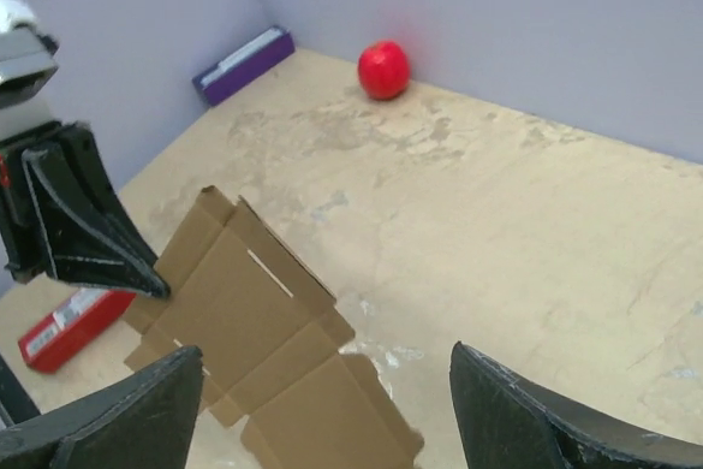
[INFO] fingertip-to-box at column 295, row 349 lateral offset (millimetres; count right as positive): -20
